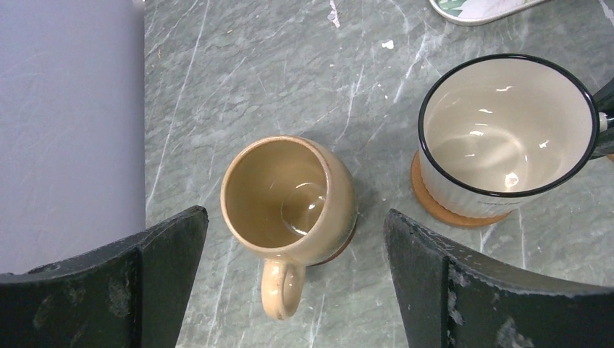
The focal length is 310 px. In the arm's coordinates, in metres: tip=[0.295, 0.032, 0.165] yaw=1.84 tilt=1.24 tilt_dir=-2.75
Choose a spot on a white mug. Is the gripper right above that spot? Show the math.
White mug: pixel (512, 119)
Where the gripper would land: (330, 234)
Offset right in the image ≈ 0.131 m
Offset up in the image ≈ 0.084 m
Image right, in the arm's axes = (cos(yaw), sin(yaw)) = (cos(1.84), sin(1.84)) = (-0.266, 0.964)
Image up, in the arm's axes = (-sin(yaw), cos(yaw)) = (-0.964, -0.266)
Move = offset right × image right + offset up × image up = 0.131 × (-0.266, 0.964) + 0.084 × (-0.964, -0.266) = (-0.116, 0.104) m
Target = tip + move = (0.295, 0.032) + (-0.116, 0.104) = (0.179, 0.136) m
Distance to move = √((-0.116)² + 0.104²) = 0.156 m
Lined up (within 0.02 m)? 0.156 ≥ 0.02, so no
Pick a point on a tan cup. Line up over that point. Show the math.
Tan cup: pixel (288, 196)
Where the gripper would land: (330, 234)
Offset right in the image ≈ -0.055 m
Offset up in the image ≈ 0.046 m
Image right, in the arm's axes = (cos(yaw), sin(yaw)) = (cos(1.84), sin(1.84)) = (-0.266, 0.964)
Image up, in the arm's axes = (-sin(yaw), cos(yaw)) = (-0.964, -0.266)
Move = offset right × image right + offset up × image up = -0.055 × (-0.266, 0.964) + 0.046 × (-0.964, -0.266) = (-0.030, -0.065) m
Target = tip + move = (0.295, 0.032) + (-0.030, -0.065) = (0.265, -0.033) m
Distance to move = √((-0.030)² + (-0.065)²) = 0.072 m
Lined up to begin with (within 0.02 m)? 0.072 ≥ 0.02, so no
